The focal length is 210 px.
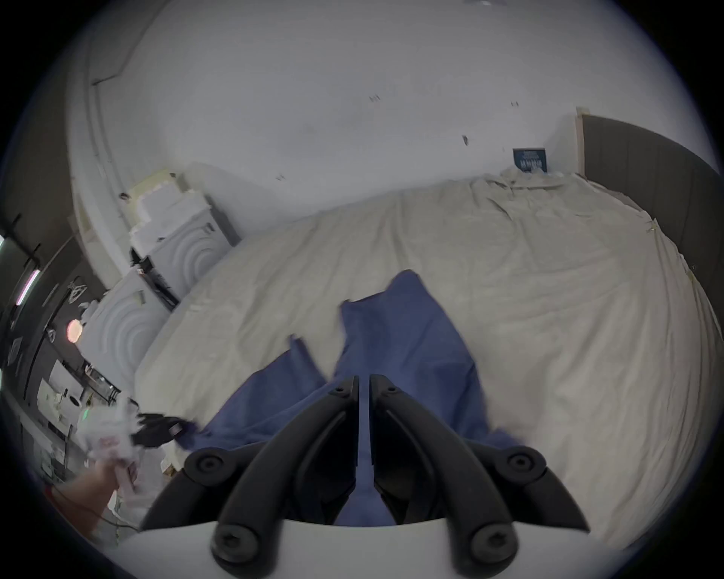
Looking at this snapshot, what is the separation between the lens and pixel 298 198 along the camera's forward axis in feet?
3.72

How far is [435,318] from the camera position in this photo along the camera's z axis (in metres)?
0.31

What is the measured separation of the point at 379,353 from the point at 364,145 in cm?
94.4

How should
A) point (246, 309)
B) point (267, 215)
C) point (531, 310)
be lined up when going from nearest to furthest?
point (531, 310) < point (246, 309) < point (267, 215)

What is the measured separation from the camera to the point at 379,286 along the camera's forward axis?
0.42m

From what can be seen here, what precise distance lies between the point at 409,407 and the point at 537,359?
0.836ft

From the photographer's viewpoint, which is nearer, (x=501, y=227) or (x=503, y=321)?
(x=503, y=321)

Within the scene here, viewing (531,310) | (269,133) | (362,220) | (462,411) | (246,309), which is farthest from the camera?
(269,133)

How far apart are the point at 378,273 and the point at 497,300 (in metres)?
0.24

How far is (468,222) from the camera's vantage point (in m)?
0.50

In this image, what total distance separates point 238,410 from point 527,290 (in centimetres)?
53.7

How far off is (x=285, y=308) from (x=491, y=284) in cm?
43.3

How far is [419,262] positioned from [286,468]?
435mm

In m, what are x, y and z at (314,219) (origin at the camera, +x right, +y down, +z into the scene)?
(-0.231, -0.341, 0.986)

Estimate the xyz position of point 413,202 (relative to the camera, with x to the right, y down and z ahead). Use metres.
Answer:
(0.186, -0.317, 0.725)

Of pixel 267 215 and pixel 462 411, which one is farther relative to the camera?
pixel 267 215

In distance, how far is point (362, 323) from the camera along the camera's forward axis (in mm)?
353

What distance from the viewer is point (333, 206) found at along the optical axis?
111.6cm

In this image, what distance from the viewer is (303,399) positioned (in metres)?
0.28

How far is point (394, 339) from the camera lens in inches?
12.16

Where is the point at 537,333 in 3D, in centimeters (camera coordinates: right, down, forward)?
(25.0, 6.2, 23.4)

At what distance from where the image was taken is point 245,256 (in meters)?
0.93

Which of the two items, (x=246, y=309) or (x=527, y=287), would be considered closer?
(x=527, y=287)
